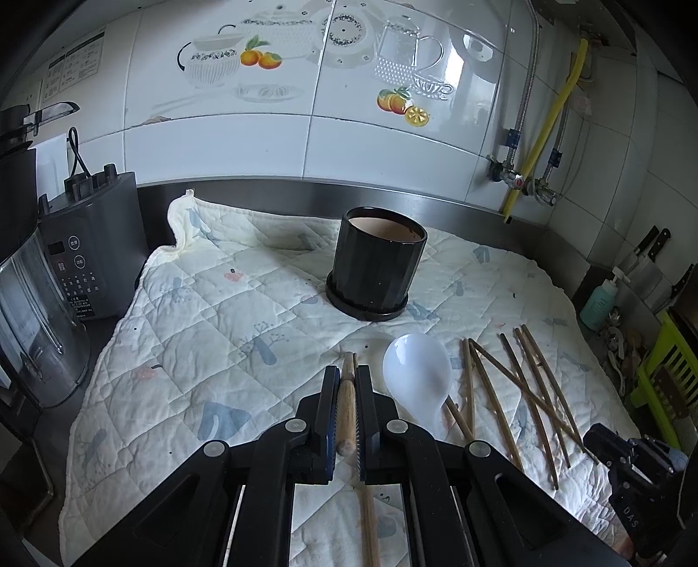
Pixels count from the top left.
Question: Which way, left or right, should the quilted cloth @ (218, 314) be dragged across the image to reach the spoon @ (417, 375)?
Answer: Right

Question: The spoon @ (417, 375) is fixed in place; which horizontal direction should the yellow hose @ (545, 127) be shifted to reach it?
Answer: Left

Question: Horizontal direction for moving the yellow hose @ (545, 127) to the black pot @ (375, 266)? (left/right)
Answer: Left

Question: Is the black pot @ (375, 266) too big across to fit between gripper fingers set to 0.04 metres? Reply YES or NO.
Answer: YES

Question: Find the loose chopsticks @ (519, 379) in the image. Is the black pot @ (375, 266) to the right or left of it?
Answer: Left

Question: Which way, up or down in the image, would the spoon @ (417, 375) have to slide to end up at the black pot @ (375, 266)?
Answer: Up

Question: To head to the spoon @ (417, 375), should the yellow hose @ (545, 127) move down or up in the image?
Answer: Down

